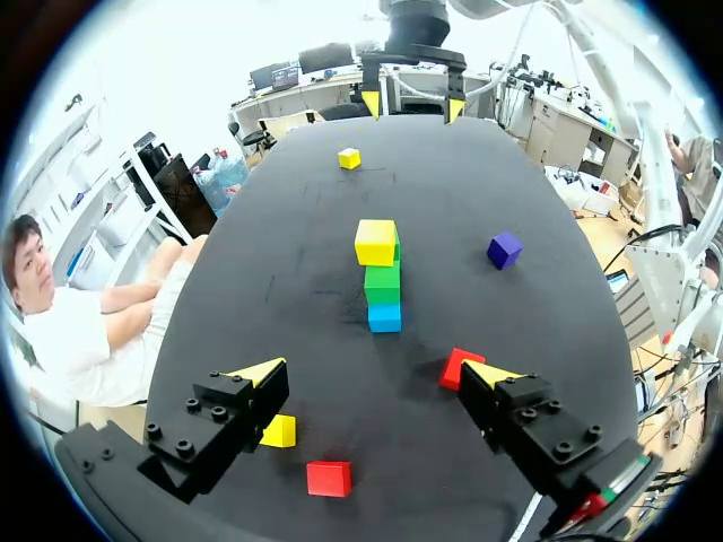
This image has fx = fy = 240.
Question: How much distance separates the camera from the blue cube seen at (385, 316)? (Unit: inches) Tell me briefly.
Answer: The camera sees the blue cube seen at (385, 316) at a depth of 8.5 inches.

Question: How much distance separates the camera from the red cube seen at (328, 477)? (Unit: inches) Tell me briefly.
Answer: The camera sees the red cube seen at (328, 477) at a depth of 5.4 inches.

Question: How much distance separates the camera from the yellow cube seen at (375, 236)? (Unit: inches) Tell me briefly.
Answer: The camera sees the yellow cube seen at (375, 236) at a depth of 7.7 inches.

